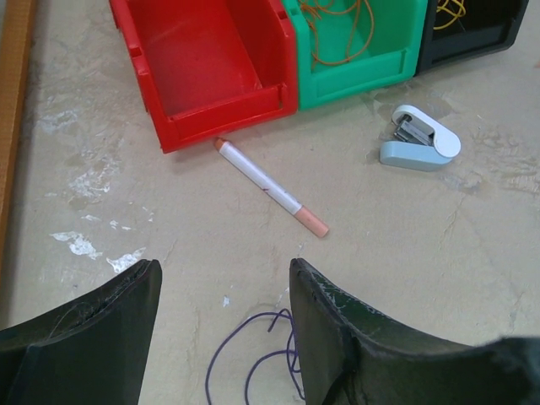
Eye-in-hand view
* **estimated 3D distance, point column 169, row 337 to point column 66, row 338 (millimeters):** 228
* **point column 280, row 349 / point column 407, row 83 distance (millimeters):** 288
* **point column 135, row 133 distance from point column 218, row 208 (millimeters):** 99
